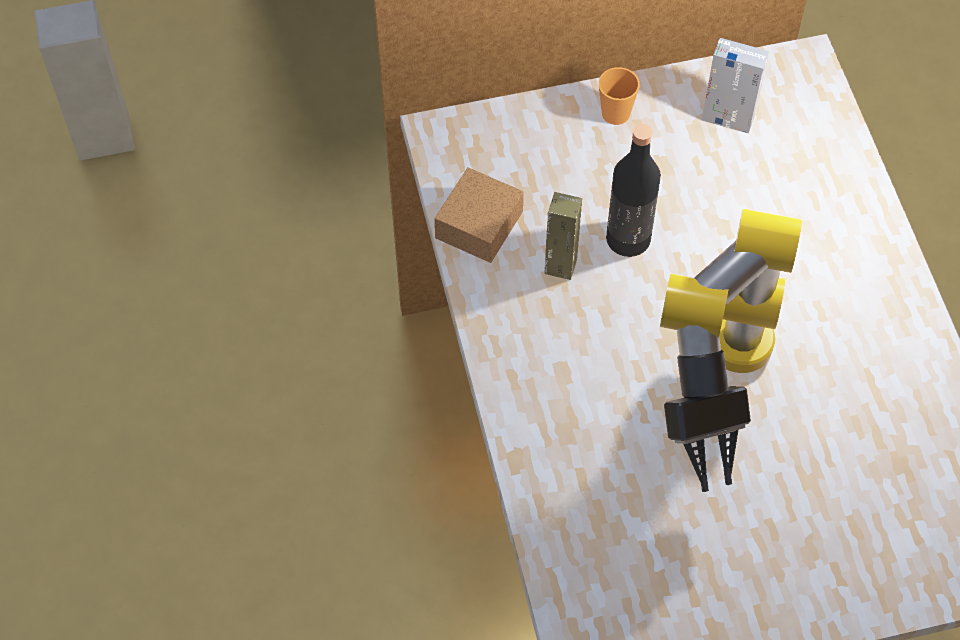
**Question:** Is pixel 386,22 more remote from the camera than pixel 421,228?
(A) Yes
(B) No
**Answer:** (B)

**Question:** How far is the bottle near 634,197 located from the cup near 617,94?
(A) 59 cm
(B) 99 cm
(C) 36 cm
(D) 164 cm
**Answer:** (C)

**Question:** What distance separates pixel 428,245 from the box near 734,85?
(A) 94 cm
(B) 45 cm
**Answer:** (A)

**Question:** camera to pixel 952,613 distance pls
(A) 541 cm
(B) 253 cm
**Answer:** (B)

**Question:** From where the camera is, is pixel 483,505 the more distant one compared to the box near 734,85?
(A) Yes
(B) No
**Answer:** (A)

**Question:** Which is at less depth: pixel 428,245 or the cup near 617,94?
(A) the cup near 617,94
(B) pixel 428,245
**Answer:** (A)

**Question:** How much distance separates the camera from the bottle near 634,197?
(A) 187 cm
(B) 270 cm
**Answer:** (B)

